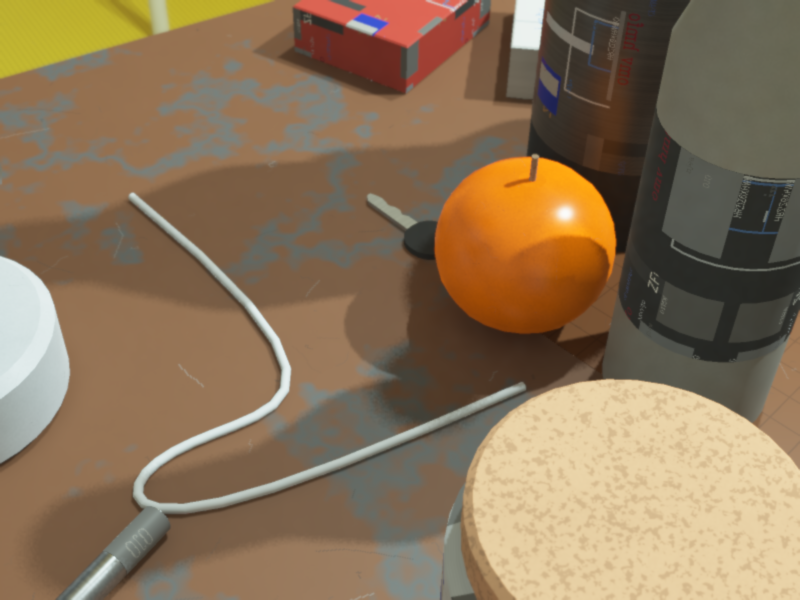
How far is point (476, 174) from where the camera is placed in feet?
1.339

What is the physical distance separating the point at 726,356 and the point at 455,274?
0.099 metres

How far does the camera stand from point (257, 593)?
344mm

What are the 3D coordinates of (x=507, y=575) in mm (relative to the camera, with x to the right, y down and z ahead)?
(22, 57, 231)

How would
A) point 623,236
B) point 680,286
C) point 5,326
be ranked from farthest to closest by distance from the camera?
point 623,236
point 5,326
point 680,286

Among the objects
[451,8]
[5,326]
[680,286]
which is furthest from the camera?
[451,8]

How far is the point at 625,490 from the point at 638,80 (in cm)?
20.3

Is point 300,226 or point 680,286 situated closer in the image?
point 680,286

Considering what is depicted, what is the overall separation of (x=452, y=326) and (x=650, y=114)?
109 mm

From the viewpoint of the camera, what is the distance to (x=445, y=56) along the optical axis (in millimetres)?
566

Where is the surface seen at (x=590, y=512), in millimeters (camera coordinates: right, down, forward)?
(42, 46, 243)

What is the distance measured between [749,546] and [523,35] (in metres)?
0.345

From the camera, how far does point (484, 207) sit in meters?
0.392

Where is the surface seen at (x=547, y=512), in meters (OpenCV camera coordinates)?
(0.032, 0.046, 0.243)

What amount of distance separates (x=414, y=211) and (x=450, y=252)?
3.31 inches

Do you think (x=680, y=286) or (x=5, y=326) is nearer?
(x=680, y=286)

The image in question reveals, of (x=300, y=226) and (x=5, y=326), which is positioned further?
(x=300, y=226)

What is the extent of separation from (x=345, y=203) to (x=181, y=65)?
5.50 inches

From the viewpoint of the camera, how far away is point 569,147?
1.438 feet

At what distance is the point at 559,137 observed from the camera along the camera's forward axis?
0.440 m

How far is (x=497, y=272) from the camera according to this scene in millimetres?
388

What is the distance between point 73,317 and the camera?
43.0cm

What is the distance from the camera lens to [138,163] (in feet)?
1.647
